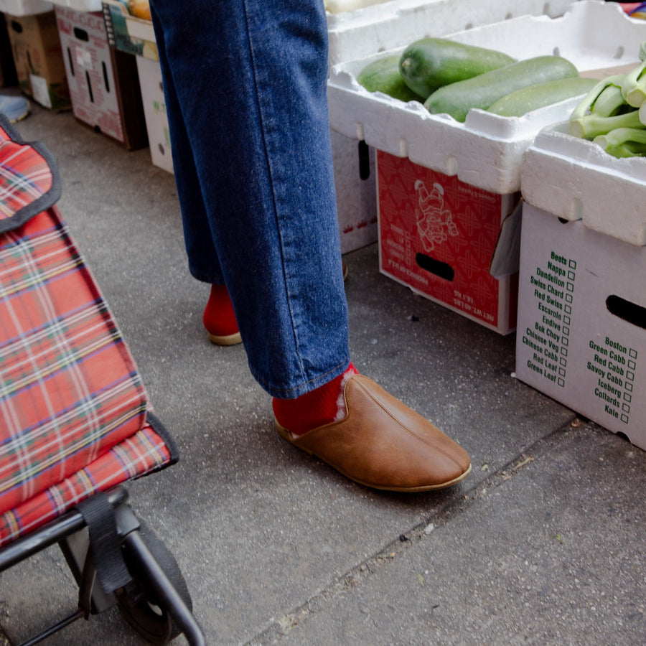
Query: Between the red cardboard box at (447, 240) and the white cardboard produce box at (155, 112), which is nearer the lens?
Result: the red cardboard box
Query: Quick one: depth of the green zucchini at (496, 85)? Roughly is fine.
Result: 1.7 meters
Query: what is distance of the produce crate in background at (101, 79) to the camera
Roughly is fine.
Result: 2.7 meters
